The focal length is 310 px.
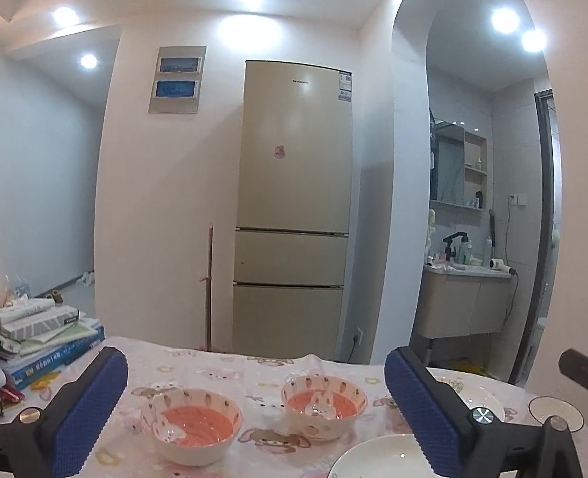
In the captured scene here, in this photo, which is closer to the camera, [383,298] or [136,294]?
[383,298]

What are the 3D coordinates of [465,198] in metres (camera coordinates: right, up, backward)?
(1.306, 0.323, -2.089)

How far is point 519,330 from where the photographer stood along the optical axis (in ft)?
5.725

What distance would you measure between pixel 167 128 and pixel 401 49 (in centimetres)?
148.8

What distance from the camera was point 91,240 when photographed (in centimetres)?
355.4

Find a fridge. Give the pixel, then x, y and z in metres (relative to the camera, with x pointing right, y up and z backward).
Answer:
(292, 200), at (-0.005, 0.171, -1.382)

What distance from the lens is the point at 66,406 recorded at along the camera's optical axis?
5.9 centimetres

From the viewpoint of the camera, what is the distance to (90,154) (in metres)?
3.350

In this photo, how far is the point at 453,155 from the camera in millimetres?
2033

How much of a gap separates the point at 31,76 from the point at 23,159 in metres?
0.860

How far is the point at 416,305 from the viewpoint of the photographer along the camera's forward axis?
161.8 centimetres

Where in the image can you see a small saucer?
(555,413)

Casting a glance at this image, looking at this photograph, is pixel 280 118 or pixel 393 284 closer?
pixel 280 118

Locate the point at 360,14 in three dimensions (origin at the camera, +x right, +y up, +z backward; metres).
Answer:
(0.504, 1.537, -1.698)

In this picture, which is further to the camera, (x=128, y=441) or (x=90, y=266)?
(x=90, y=266)

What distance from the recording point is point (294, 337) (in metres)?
1.429

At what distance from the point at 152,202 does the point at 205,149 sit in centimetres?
45.2

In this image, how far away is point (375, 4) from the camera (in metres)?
1.555

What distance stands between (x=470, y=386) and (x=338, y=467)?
348 mm
